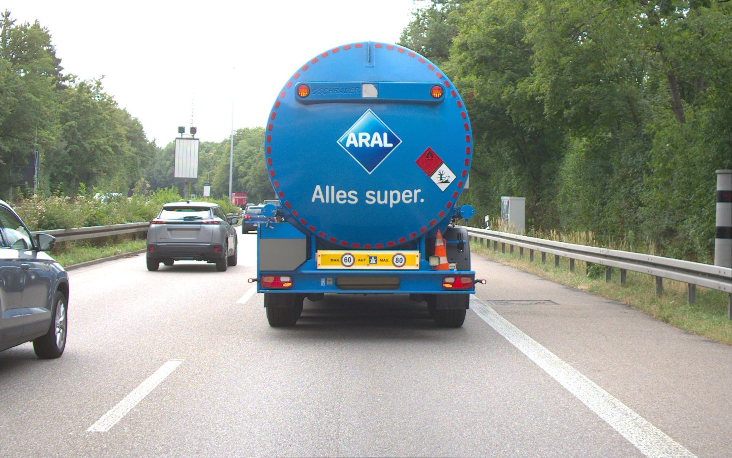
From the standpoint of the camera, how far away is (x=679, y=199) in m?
31.7

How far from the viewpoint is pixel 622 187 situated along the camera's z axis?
1569 inches

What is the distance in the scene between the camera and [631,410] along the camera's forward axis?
9991mm

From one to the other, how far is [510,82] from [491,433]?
1318 inches

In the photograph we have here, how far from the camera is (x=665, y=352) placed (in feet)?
45.7

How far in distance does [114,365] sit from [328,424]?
12.9ft

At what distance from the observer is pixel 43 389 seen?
10789 millimetres

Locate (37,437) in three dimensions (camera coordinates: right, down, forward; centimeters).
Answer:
(-214, 139, 857)

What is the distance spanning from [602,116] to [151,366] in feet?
106

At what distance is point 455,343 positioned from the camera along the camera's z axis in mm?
14665

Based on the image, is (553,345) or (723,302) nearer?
(553,345)

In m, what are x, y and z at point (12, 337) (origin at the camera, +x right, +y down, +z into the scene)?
(-2.84, 0.91, 10.57)

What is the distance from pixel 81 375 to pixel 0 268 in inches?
66.7

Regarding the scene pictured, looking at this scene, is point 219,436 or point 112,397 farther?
point 112,397

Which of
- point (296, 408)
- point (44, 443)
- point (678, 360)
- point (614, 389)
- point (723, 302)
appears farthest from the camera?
point (723, 302)

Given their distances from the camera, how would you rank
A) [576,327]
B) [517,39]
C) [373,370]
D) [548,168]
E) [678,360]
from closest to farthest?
1. [373,370]
2. [678,360]
3. [576,327]
4. [517,39]
5. [548,168]

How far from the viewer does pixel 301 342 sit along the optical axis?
1471cm

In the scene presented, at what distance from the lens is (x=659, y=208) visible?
110ft

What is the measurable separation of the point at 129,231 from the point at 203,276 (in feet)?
42.3

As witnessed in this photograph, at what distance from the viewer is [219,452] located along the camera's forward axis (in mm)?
8202

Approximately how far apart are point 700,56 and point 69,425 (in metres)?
21.3

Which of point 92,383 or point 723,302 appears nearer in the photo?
point 92,383

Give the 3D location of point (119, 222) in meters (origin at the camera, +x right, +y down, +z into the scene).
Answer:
(-7.10, -0.06, 38.08)
